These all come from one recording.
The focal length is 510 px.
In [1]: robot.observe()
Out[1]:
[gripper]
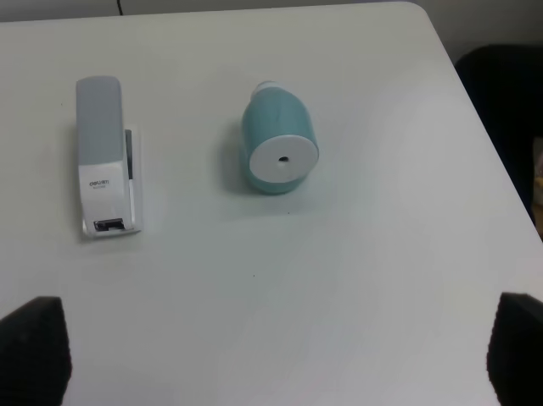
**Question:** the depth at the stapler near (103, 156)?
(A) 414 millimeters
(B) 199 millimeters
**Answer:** A

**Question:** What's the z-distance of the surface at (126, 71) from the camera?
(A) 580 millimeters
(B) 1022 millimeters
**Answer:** A

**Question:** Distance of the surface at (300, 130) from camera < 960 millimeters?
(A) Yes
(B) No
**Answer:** A

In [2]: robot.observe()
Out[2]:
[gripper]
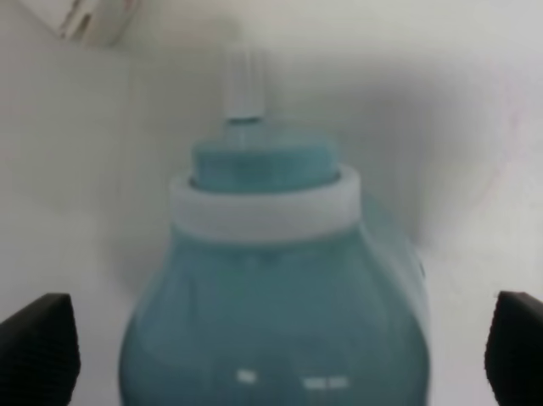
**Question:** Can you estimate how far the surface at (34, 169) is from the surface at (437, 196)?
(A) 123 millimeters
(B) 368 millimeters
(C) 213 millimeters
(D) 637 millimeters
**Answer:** A

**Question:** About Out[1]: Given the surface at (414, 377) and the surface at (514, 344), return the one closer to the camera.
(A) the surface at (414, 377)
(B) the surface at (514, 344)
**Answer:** B

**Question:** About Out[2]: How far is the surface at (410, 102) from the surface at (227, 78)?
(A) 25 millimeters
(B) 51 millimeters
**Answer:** B

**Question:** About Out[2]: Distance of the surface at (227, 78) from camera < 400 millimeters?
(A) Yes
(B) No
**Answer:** A

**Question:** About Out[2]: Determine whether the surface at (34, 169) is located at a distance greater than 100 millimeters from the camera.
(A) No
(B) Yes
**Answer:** B

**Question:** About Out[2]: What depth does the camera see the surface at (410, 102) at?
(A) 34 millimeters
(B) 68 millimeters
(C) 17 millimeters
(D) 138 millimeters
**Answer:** D

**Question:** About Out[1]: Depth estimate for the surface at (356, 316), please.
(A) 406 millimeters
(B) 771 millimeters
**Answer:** A

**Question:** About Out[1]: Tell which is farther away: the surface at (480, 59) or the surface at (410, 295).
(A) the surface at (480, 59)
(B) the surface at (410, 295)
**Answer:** A

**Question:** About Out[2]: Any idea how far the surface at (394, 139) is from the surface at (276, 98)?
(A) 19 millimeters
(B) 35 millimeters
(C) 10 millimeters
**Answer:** B

